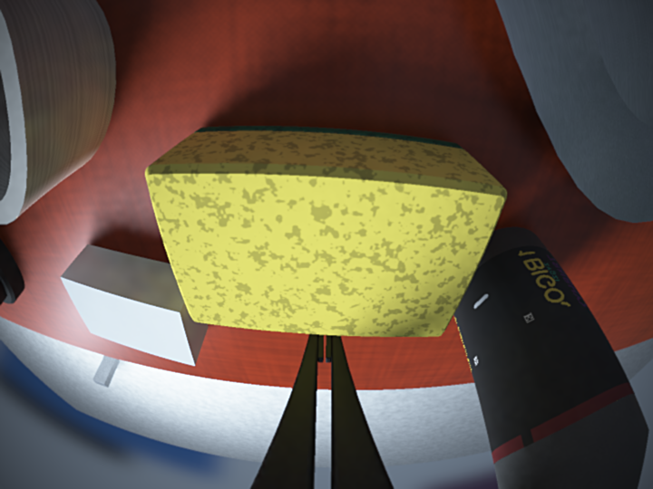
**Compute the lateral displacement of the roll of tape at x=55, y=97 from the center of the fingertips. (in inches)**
3 in to the left

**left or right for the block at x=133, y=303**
left

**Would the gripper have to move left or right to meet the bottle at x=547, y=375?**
right

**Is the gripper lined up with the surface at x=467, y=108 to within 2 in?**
no

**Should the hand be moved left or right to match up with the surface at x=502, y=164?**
right

